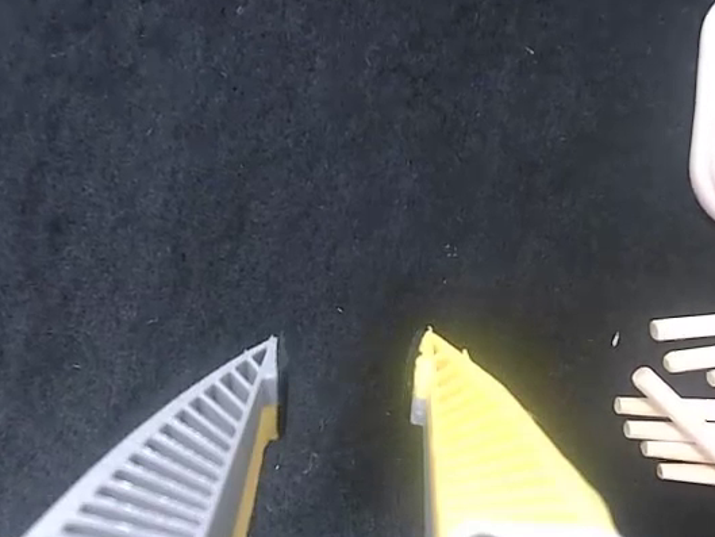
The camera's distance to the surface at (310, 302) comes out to 169 millimetres.
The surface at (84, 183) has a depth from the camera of 171 millimetres.
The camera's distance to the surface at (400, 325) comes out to 169 millimetres.
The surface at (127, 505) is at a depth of 80 millimetres.
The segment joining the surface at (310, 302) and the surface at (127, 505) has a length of 93 millimetres.
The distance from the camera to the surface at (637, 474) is 166 millimetres.
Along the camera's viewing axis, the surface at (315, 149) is 173 millimetres out.
